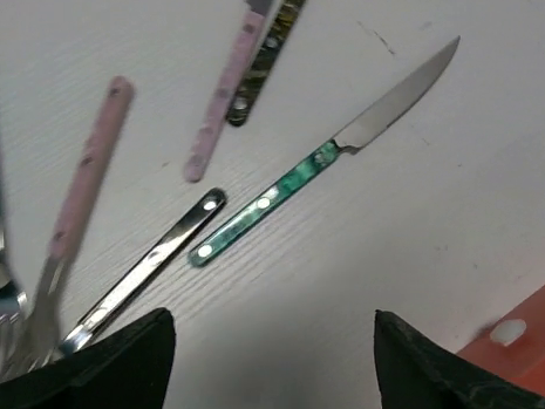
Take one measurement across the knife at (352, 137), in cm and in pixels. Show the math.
True span ≈ 21.9 cm
Edges: (192, 265), (450, 60)
Span in pixels = sqrt((450 - 192)^2 + (265 - 60)^2) = 330 px
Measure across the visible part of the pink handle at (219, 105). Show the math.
True span ≈ 11.7 cm
Edges: (189, 181), (257, 14)
Span in pixels = sqrt((257 - 189)^2 + (181 - 14)^2) = 180 px
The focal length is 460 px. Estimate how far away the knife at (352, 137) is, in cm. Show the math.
Distance = focal length * true span / span in pixels = 460 * 21.9 / 330 = 30.5 cm
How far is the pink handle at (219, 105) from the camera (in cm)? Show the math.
Distance = focal length * true span / span in pixels = 460 * 11.7 / 180 = 29.9 cm
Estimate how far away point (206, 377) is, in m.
0.279
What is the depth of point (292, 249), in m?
0.290
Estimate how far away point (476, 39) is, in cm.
31.3
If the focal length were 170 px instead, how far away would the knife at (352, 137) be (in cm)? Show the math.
Distance = focal length * true span / span in pixels = 170 * 21.9 / 330 = 11.3 cm
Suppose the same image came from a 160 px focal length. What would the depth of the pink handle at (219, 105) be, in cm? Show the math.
Distance = focal length * true span / span in pixels = 160 * 11.7 / 180 = 10.4 cm
